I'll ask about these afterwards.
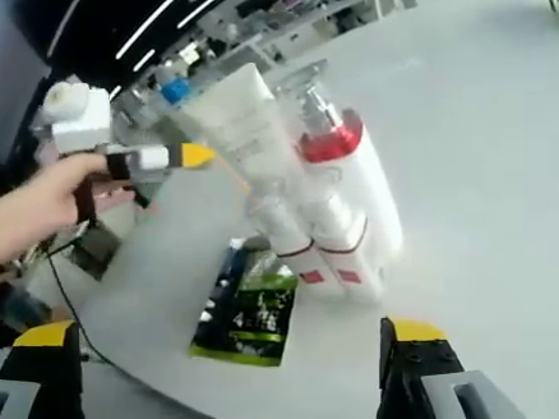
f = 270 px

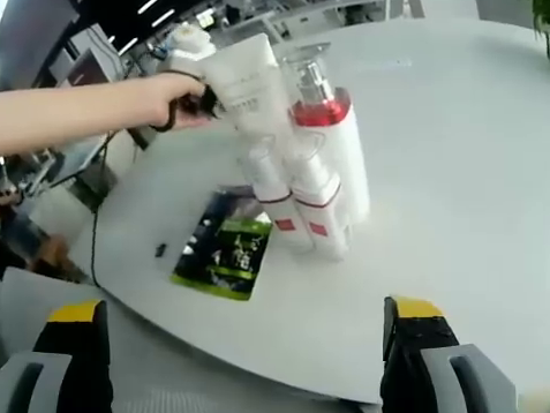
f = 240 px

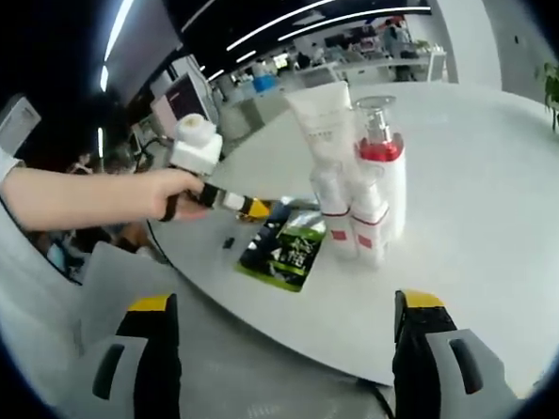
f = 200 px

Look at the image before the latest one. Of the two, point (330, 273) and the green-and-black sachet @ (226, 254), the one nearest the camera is point (330, 273).
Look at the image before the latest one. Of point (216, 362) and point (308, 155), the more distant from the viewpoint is point (216, 362).
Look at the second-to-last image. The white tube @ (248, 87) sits 6.3 inches from the camera.
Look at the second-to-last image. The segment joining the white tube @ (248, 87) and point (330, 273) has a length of 6.7 inches.
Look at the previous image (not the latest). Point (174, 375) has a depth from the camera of 7.4 inches.
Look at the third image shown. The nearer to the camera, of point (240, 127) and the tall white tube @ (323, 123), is the tall white tube @ (323, 123).
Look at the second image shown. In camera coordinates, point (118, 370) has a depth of 8.0 inches.
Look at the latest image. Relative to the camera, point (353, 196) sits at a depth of 6.2 inches.
